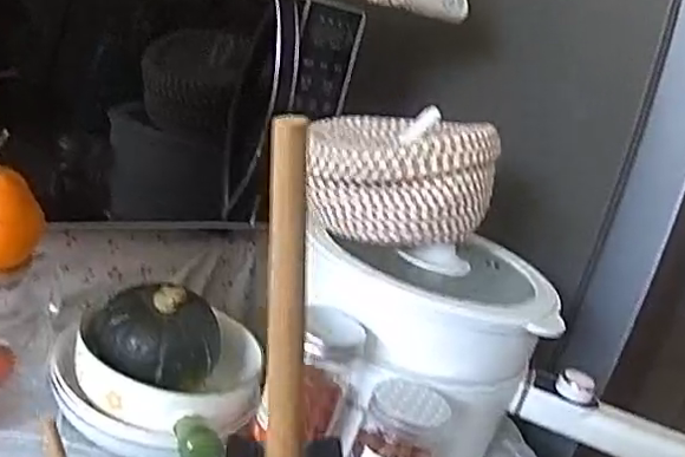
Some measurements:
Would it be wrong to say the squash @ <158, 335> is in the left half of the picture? No.
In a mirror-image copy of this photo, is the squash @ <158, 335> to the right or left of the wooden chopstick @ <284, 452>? Right.
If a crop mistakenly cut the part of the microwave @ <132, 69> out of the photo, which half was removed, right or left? Left.
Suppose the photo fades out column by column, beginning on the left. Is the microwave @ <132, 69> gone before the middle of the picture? Yes.
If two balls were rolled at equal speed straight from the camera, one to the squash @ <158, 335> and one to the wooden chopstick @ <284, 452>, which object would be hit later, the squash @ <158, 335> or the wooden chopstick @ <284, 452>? The squash.
